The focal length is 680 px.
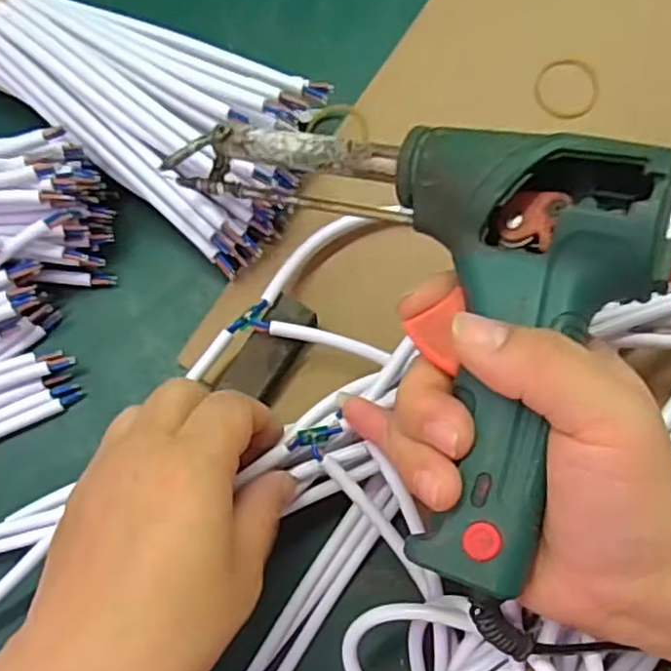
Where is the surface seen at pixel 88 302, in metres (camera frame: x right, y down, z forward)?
(-0.121, -0.011, 0.340)

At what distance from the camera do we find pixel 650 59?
1.197ft

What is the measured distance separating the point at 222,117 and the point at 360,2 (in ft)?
0.408

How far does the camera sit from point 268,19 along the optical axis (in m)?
0.385

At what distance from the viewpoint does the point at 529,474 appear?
0.662 ft

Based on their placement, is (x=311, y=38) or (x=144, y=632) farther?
(x=311, y=38)

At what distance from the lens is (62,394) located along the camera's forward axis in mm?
324

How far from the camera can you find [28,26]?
1.079 ft

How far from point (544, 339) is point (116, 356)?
21.8cm

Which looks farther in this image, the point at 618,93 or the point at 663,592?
the point at 618,93

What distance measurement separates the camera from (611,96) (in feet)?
1.184

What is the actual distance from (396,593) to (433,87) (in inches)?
9.82

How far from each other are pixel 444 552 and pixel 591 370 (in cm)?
7.2

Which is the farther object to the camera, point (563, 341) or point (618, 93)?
point (618, 93)

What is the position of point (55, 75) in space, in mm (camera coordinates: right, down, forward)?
(-124, -110, 326)

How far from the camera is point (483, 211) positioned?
0.219 meters

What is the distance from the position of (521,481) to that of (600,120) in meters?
0.228

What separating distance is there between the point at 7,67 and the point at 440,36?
0.674ft

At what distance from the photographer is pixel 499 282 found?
0.216 metres

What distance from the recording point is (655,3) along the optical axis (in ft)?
1.226

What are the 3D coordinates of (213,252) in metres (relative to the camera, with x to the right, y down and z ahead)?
(-0.056, -0.034, 0.325)
